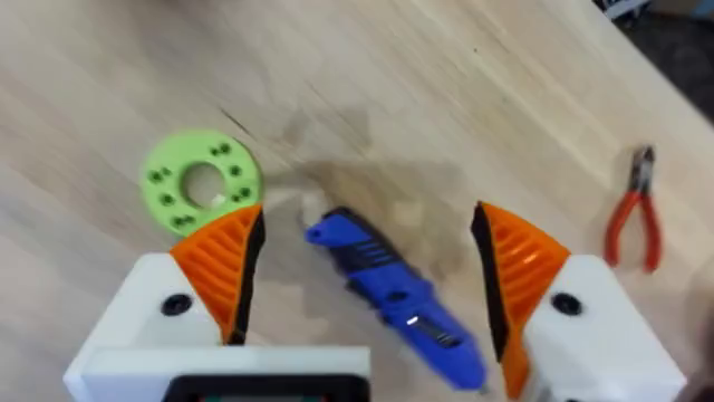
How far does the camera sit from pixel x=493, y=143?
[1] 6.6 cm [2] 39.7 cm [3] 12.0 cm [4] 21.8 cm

[2]

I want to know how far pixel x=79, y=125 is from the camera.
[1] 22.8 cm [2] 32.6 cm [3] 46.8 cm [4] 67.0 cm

[2]

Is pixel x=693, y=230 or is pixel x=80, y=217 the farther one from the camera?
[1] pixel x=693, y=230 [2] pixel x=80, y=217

[1]

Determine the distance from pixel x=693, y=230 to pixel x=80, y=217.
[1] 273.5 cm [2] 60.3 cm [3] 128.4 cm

[2]

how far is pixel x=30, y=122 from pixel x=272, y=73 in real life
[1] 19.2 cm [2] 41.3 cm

[1]

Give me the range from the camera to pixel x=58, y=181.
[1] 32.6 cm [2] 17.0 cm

[1]

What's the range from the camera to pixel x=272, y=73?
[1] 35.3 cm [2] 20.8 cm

[1]

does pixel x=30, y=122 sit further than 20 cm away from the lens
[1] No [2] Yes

[2]

